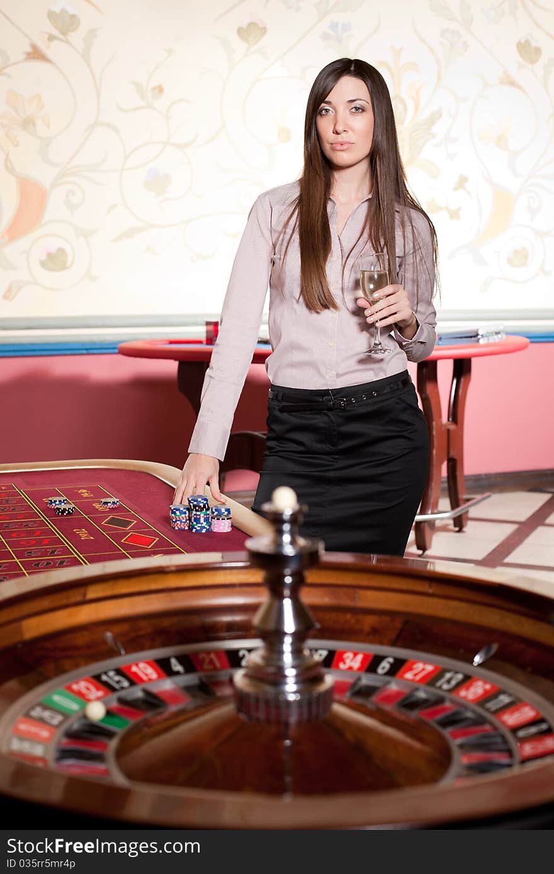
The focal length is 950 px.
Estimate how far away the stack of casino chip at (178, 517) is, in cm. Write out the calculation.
Edges: (179, 504), (179, 530)
Real size ≈ 3.9 cm
Size in pixels = 530 − 504 = 26 px
Distance = focal length × real size ÷ size in pixels = 950 × 3.9 ÷ 26 = 142.5 cm
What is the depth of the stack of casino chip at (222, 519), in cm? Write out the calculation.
Edges: (221, 505), (221, 533)
Real size ≈ 4.0 cm
Size in pixels = 533 − 505 = 28 px
Distance = focal length × real size ÷ size in pixels = 950 × 4.0 ÷ 28 = 135.7 cm
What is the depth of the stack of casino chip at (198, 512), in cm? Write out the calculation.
Edges: (198, 495), (200, 533)
Real size ≈ 5.5 cm
Size in pixels = √((200 − 198)² + (533 − 495)²) = 38 px
Distance = focal length × real size ÷ size in pixels = 950 × 5.5 ÷ 38 = 137.5 cm
